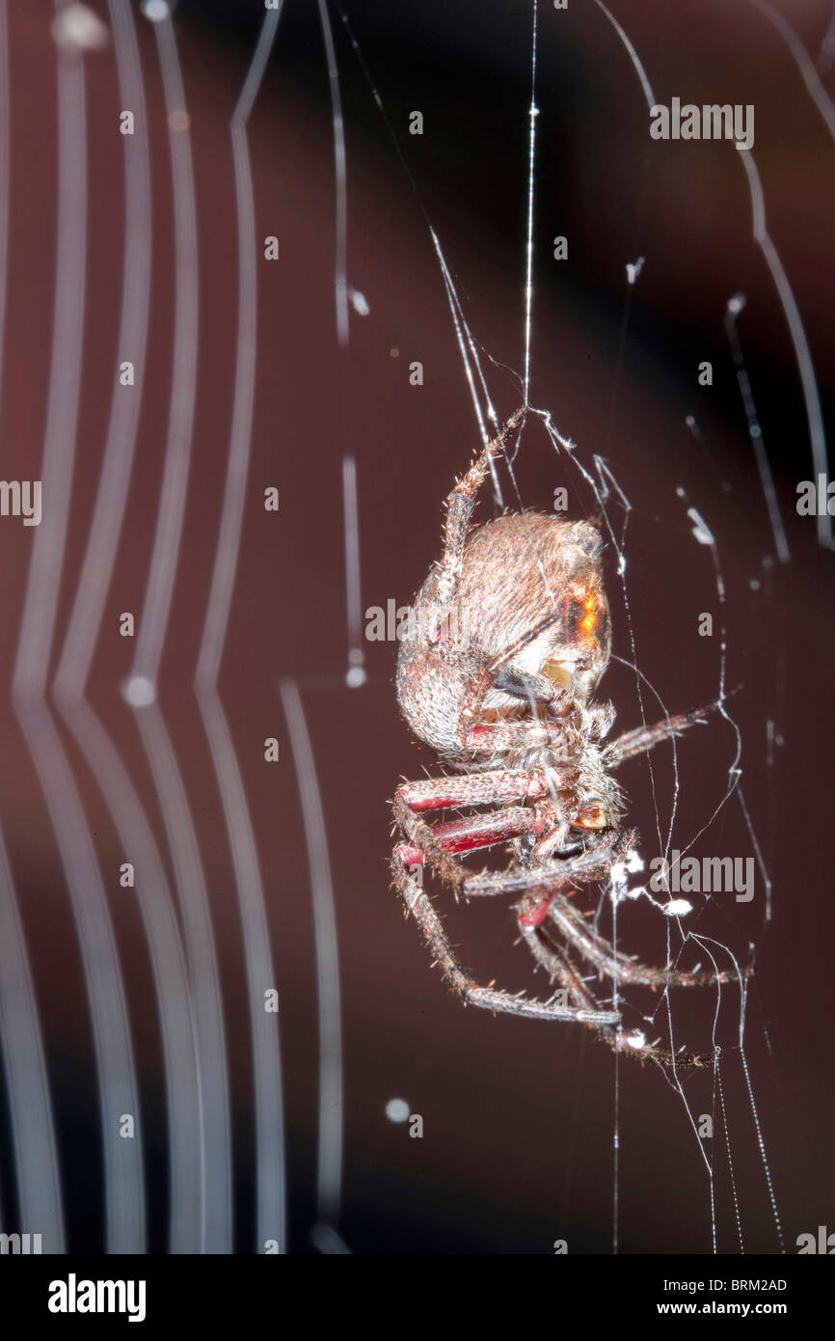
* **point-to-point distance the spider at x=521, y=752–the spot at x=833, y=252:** 3.5 cm.
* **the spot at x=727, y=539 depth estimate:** 7.2 cm.
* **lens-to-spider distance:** 6.5 cm.
